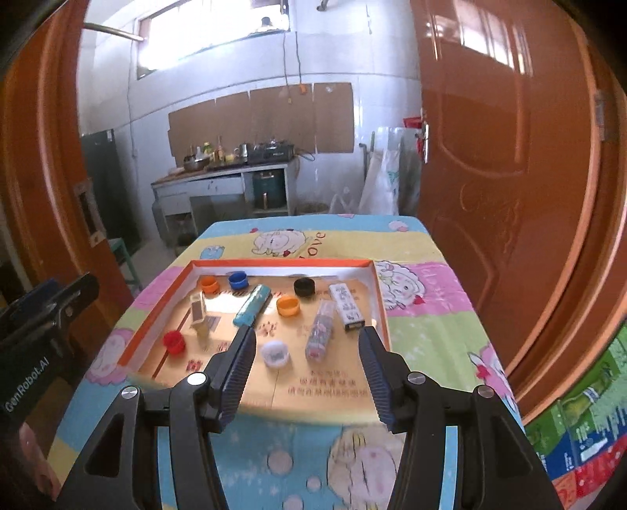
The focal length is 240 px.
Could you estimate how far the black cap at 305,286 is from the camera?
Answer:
13 inches.
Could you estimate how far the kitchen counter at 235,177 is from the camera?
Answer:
64 inches.
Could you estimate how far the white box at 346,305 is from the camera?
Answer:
12 inches.
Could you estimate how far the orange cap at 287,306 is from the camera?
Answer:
12 inches.
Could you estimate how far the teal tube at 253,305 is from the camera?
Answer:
12 inches.
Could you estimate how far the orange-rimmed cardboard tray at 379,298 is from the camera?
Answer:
11 inches.
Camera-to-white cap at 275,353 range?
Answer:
10 inches.
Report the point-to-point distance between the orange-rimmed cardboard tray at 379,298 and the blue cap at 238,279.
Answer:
8 inches.
